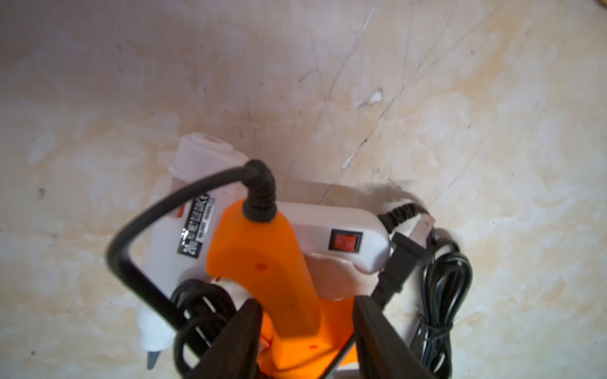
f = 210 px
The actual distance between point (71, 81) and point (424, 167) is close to 17.0 cm.
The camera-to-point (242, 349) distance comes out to 7.1 cm.
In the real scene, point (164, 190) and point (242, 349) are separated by 7.9 cm, point to point.
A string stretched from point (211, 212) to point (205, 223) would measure 0.5 cm.
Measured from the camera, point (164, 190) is 10.6 cm away.
